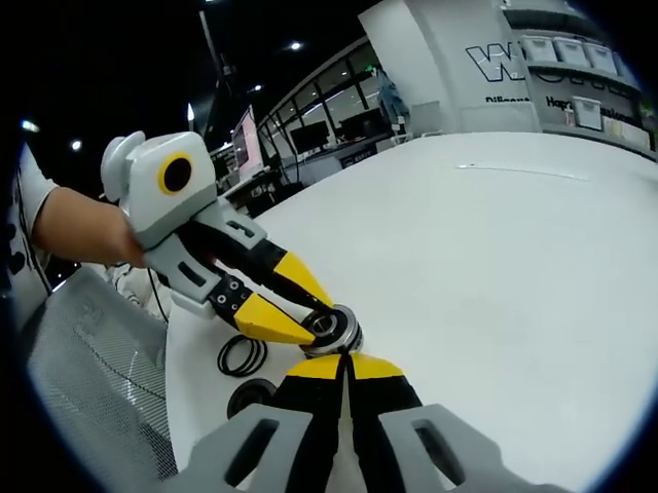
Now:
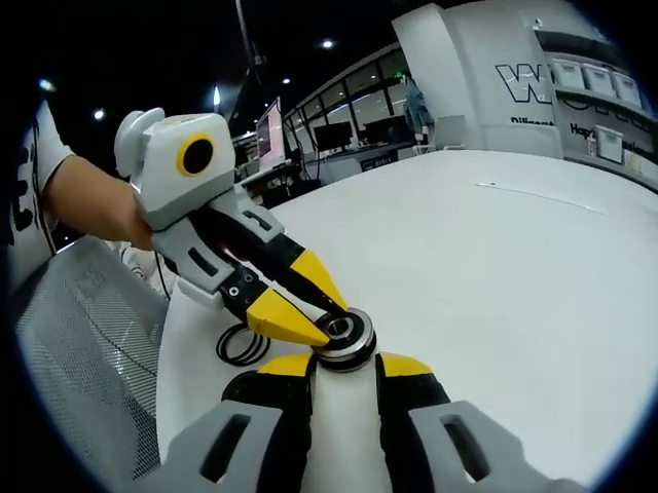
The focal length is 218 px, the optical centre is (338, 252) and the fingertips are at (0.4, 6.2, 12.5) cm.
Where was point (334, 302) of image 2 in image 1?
[319, 300]
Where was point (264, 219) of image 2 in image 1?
[247, 227]
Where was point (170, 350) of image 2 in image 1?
[175, 369]
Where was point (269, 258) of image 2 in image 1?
[254, 264]
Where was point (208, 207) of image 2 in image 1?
[193, 222]
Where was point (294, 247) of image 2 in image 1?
[276, 250]
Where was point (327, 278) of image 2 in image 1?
[310, 278]
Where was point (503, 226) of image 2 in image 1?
[485, 206]
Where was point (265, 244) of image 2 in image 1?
[249, 251]
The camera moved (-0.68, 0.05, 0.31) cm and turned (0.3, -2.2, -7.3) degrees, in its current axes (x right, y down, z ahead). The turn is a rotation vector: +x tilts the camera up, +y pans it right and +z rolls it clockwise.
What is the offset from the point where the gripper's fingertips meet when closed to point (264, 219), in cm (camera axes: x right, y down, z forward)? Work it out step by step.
Same point in image 1: (247, 227)
Lens distortion: small
With the camera's turn undone = (247, 227) rotated by (-0.3, 2.2, 7.3) degrees = (260, 218)
Shift in x = 260 - 264 = -4 px, too small to triangulate
Depth by eye ≈ 15.5 cm
Right of the camera ≈ -5.5 cm
Down from the camera ≈ -2.5 cm
Offset = (right, down, depth) - fingertips = (-5.5, -2.5, 15.5) - (0.4, 6.2, 12.5) = (-5.9, -8.7, 3.0) cm
If I closed now, would that point be between the fingertips? no
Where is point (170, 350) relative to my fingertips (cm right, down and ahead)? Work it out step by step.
Same point in image 1: (175, 369)
Lens distortion: too large to triangulate
Depth by eye ≈ 16.9 cm
Right of the camera ≈ -18.7 cm
Down from the camera ≈ 10.9 cm
Offset = (right, down, depth) - fingertips = (-18.7, 10.9, 16.9) - (0.4, 6.2, 12.5) = (-19.1, 4.7, 4.4) cm
If I closed now, would that point be between the fingertips? no
